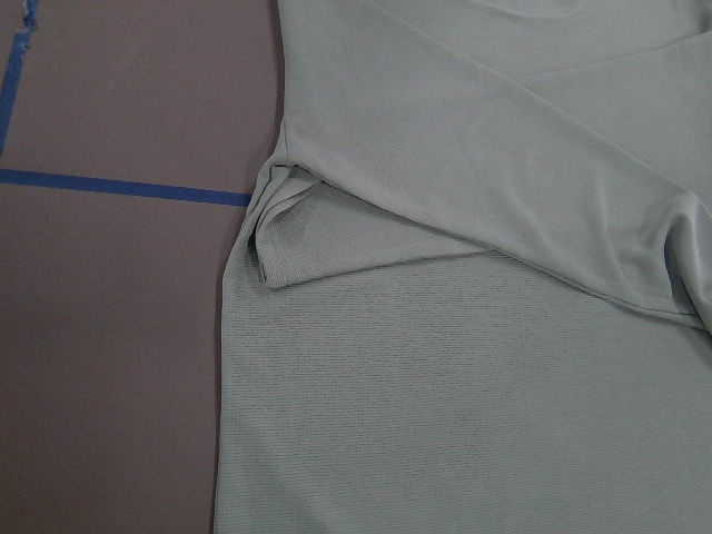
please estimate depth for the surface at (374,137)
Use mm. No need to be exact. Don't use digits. four hundred eleven millimetres
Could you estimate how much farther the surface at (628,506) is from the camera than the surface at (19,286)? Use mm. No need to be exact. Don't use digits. fifty-two millimetres
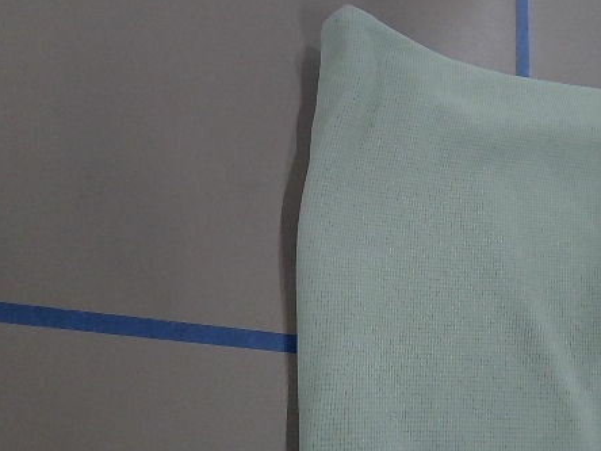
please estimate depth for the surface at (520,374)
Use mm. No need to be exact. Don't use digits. three hundred fifty-nine millimetres
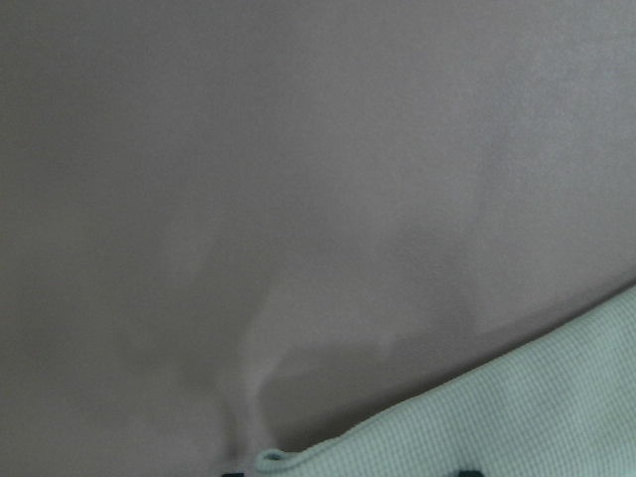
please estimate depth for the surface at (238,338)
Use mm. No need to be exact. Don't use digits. one hundred fifty-nine millimetres
